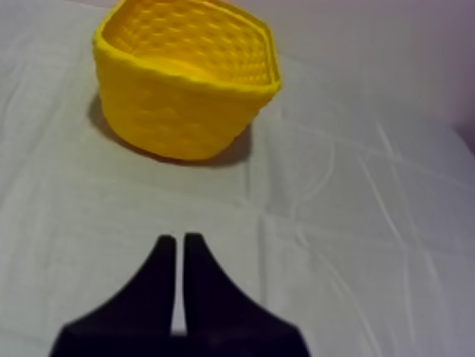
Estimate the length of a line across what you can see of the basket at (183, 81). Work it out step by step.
Physical span: about 17.3 cm
Opposite edges: (98, 80), (281, 80)
Span in pixels = 281 - 98 = 183 px
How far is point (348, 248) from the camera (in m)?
0.36
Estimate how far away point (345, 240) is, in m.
0.37
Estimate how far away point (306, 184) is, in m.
0.41
